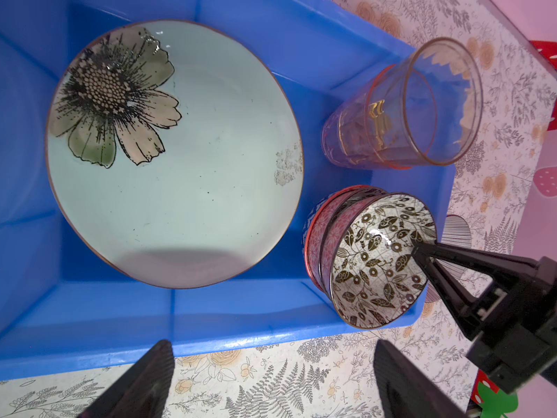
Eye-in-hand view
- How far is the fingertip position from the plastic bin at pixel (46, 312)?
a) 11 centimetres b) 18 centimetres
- b
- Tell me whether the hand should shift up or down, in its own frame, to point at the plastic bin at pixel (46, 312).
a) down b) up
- a
